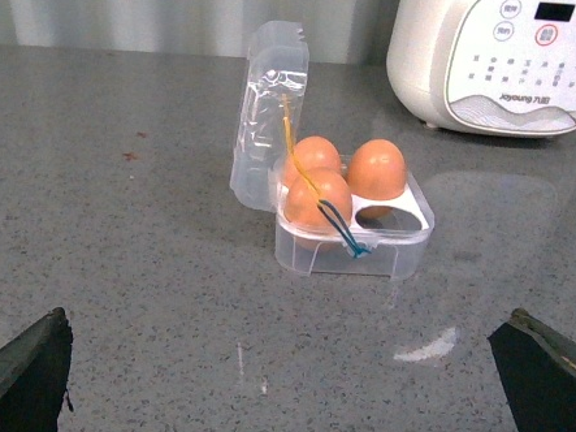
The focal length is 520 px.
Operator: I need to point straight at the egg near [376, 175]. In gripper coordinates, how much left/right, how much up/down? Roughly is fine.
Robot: Right: 86 mm; down: 79 mm
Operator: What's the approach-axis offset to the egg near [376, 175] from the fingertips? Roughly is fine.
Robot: 238 mm
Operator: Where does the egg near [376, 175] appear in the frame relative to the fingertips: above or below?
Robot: Above
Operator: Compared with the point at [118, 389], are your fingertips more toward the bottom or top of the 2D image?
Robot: Top
